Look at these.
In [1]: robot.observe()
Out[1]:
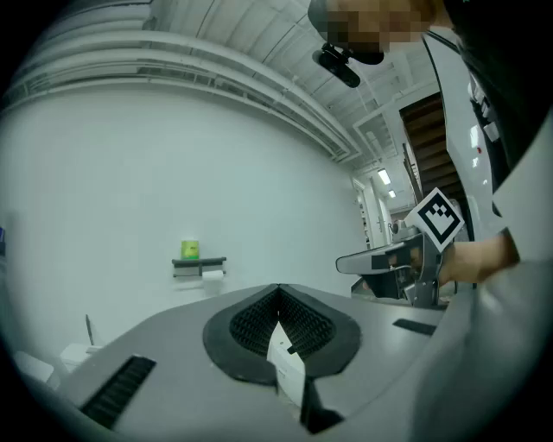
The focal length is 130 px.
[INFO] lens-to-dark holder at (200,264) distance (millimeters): 630
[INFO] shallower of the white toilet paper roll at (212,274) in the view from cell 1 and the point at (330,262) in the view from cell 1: white toilet paper roll at (212,274) in the view from cell 1
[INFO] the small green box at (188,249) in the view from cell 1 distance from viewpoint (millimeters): 607
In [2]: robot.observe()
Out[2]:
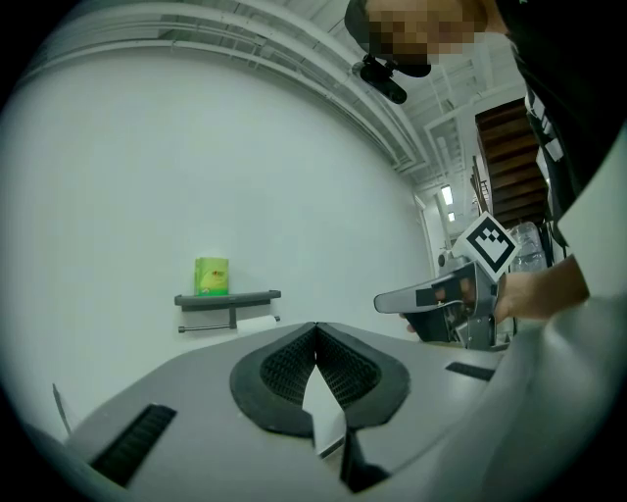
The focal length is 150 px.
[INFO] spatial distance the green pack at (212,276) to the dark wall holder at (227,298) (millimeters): 69
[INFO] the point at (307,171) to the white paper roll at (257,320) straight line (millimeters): 750
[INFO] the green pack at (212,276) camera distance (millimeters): 334
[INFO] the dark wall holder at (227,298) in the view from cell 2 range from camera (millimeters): 345
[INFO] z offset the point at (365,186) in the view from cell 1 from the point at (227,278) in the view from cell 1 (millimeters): 2214
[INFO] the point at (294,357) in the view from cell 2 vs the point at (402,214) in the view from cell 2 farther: point at (402,214) in the view from cell 2
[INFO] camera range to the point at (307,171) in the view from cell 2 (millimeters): 758
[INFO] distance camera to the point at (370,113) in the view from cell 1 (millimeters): 1289
